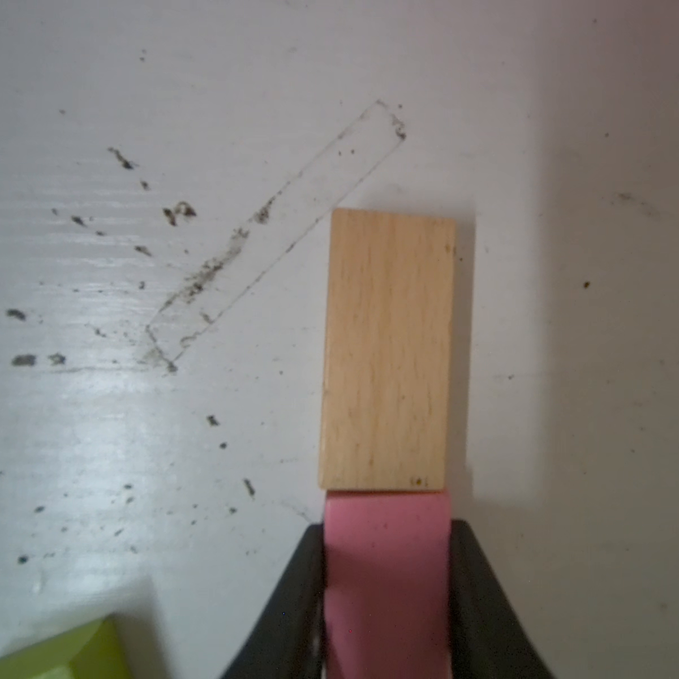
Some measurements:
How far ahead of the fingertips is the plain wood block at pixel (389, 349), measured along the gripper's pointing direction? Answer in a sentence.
Measured along the approach axis, the fingertips are short of the plain wood block at pixel (389, 349) by 0.012 metres.
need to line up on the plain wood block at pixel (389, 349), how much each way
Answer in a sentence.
The in-plane displacement between the gripper axis and the plain wood block at pixel (389, 349) amounts to 0.002 metres to the right and 0.047 metres up.
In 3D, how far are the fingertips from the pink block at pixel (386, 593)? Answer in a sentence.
The straight-line distance between the gripper tips and the pink block at pixel (386, 593) is 0.013 metres.
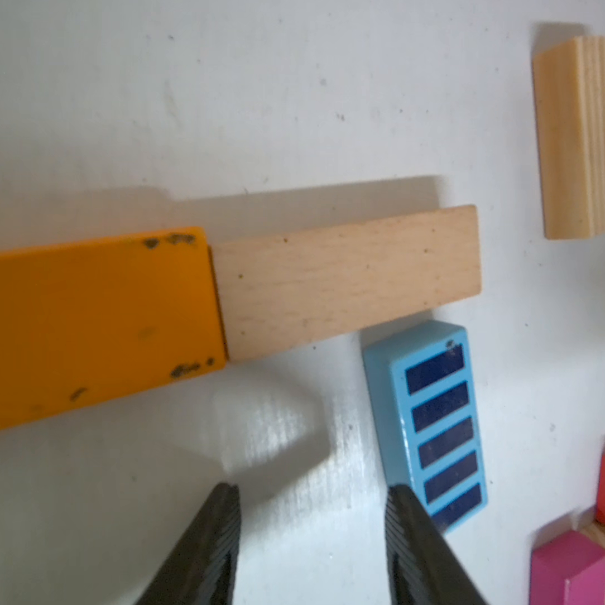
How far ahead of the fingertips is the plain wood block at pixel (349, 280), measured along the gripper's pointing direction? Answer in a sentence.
Measured along the approach axis, the fingertips are short of the plain wood block at pixel (349, 280) by 0.019 metres.
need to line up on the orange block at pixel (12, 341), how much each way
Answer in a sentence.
The in-plane displacement between the gripper axis and the orange block at pixel (12, 341) amounts to 0.053 metres to the left and 0.052 metres up.
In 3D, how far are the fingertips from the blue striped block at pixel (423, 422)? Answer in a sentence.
The straight-line distance between the gripper tips and the blue striped block at pixel (423, 422) is 0.036 metres.
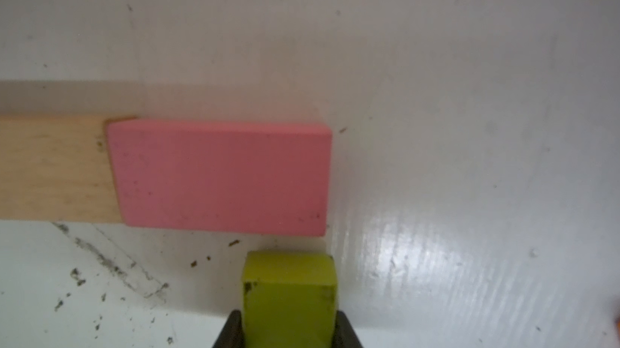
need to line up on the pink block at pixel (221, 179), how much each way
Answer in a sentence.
The in-plane displacement between the gripper axis and the pink block at pixel (221, 179) amounts to 0.018 metres to the left and 0.058 metres up.
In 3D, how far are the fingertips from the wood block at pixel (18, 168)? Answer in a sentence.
The straight-line distance between the gripper tips and the wood block at pixel (18, 168) is 0.097 metres.
